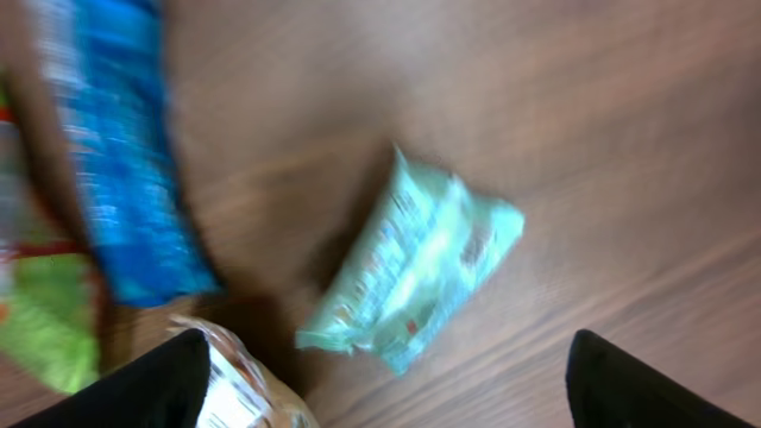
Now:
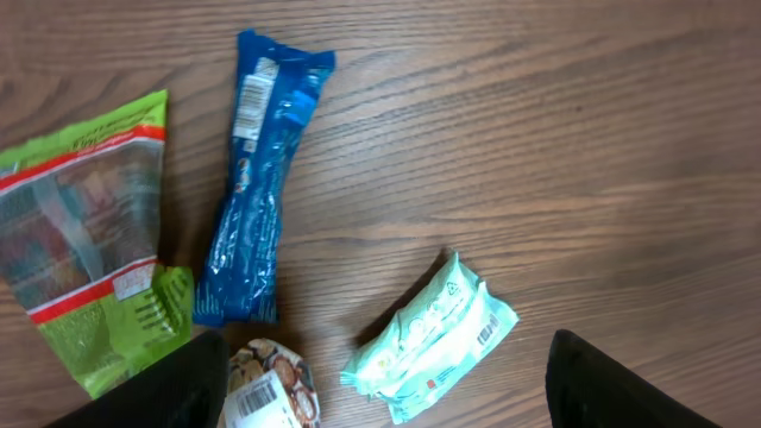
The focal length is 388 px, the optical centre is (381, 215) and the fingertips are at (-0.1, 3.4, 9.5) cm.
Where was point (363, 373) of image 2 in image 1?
[323, 328]
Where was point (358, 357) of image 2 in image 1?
[313, 310]
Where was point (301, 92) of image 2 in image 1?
[114, 4]
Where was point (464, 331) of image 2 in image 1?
[435, 252]
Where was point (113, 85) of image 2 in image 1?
out of view
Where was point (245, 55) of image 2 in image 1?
out of view
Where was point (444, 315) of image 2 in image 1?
[399, 238]
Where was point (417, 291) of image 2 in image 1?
[364, 216]
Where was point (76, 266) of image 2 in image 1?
out of view
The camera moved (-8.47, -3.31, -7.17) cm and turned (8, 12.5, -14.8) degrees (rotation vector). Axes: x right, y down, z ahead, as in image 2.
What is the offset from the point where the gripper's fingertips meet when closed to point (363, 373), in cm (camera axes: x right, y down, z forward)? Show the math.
Match in image 1: (323, 328)
Lens distortion: small
Corrected for the turn = (323, 328) rotated by (-8, -12.5, 14.8) degrees = (189, 367)
Shift in x = 189 - 363 = -174 px
Pixels from centre = 189 - 381 = -192 px
Depth = (focal length × move right - pixels from centre × move ahead) / shift = (388 × (-8.47) - (-192) × (-7.17)) / (-174) = (-3286.36 - 1376.64) / (-174) = -4663 / (-174) = 26.8 cm
Right of the camera = (x - centre x) × depth / focal length = (363 - 381) × 26.8 / 388 = -1.2 cm
Down from the camera = (y - centre y) × depth / focal length = (373 - 215) × 26.8 / 388 = 10.9 cm
Offset = (right, down, depth) - fingertips = (-1.2, 10.9, 26.8) - (-0.1, 3.4, 9.5) = (-1.1, 7.5, 17.3) cm
If I closed now, would that point be between the fingertips? no
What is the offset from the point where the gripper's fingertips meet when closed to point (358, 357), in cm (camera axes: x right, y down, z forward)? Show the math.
Match in image 1: (313, 310)
Lens distortion: small
Corrected for the turn = (313, 310) rotated by (-8, -12.5, 14.8) degrees = (183, 344)
Shift in x = 183 - 358 = -175 px
Pixels from centre = 183 - 381 = -198 px
Depth = (focal length × move right - pixels from centre × move ahead) / shift = (388 × (-8.47) - (-198) × (-7.17)) / (-175) = (-3286.36 - 1419.66) / (-175) = -4706.02 / (-175) = 26.9 cm
Right of the camera = (x - centre x) × depth / focal length = (358 - 381) × 26.9 / 388 = -1.6 cm
Down from the camera = (y - centre y) × depth / focal length = (357 - 215) × 26.9 / 388 = 9.8 cm
Offset = (right, down, depth) - fingertips = (-1.6, 9.8, 26.9) - (-0.1, 3.4, 9.5) = (-1.5, 6.4, 17.4) cm
If I closed now, would that point be between the fingertips? no
